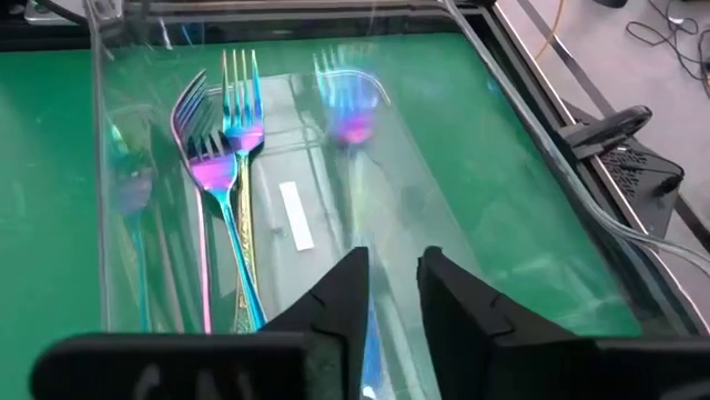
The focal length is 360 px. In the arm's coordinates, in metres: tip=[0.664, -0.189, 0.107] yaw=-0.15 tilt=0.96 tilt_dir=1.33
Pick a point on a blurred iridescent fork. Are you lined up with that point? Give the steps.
Blurred iridescent fork: at (353, 111)
Going straight down, the gripper lands at: (357, 336)
Error right in the picture ≈ -0.007 m
Error up in the picture ≈ 0.147 m
Picture right, in the arm's axes = (cos(yaw), sin(yaw)) = (cos(-0.15), sin(-0.15)) = (0.989, -0.149)
Picture up, in the arm's axes = (-sin(yaw), cos(yaw)) = (0.149, 0.989)
Move = error right * picture right + error up * picture up = -0.007 * (0.989, -0.149) + 0.147 * (0.149, 0.989) = (0.015, 0.146) m
Goal = tip + move = (0.664, -0.189) + (0.015, 0.146) = (0.679, -0.043) m
Distance to move = sqrt(0.015^2 + 0.146^2) = 0.147 m
Lined up (within 0.02 m)? 0.147 >= 0.02, so no
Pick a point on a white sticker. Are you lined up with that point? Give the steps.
White sticker: at (294, 215)
Going straight down, the gripper lands at: (357, 336)
Error right in the picture ≈ -0.039 m
Error up in the picture ≈ 0.063 m
Picture right, in the arm's axes = (cos(yaw), sin(yaw)) = (cos(-0.15), sin(-0.15)) = (0.989, -0.149)
Picture up, in the arm's axes = (-sin(yaw), cos(yaw)) = (0.149, 0.989)
Move = error right * picture right + error up * picture up = -0.039 * (0.989, -0.149) + 0.063 * (0.149, 0.989) = (-0.029, 0.068) m
Goal = tip + move = (0.664, -0.189) + (-0.029, 0.068) = (0.635, -0.121) m
Distance to move = sqrt((-0.029)^2 + 0.068^2) = 0.074 m
Lined up (within 0.02 m)? 0.074 >= 0.02, so no
